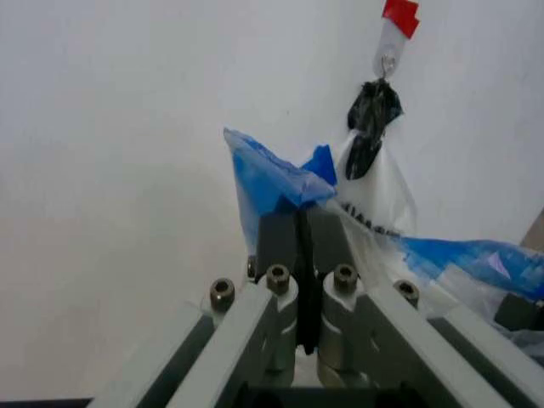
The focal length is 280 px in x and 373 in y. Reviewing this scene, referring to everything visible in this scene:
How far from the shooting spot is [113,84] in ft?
1.105

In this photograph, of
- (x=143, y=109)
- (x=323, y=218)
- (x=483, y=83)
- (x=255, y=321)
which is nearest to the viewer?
(x=255, y=321)

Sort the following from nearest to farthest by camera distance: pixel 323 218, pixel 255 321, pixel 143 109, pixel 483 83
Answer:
1. pixel 255 321
2. pixel 323 218
3. pixel 143 109
4. pixel 483 83

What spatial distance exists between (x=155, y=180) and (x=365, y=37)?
0.331 m

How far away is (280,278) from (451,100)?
1.609 ft

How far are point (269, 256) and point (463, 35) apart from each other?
0.473 m

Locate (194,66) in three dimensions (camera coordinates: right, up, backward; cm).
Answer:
(-9.7, 13.4, -34.9)

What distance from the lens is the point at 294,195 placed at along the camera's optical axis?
127 millimetres

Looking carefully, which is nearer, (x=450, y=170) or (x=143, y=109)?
(x=143, y=109)

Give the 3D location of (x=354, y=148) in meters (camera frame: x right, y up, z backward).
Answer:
(0.127, 0.067, -0.415)

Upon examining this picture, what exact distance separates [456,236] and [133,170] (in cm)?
62.8

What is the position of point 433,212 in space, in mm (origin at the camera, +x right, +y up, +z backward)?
(322, -6, -542)

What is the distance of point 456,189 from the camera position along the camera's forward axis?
0.531 metres

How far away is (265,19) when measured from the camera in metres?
0.345

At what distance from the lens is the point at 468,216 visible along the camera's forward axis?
569 millimetres

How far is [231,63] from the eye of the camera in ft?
1.168

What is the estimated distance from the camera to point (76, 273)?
16.75 inches

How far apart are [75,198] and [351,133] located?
0.403m

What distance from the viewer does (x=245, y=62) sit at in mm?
360

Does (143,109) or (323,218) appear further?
(143,109)

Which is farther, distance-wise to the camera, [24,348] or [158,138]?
[24,348]

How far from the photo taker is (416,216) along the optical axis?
1.757 feet

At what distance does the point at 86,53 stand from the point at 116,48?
0.111 feet
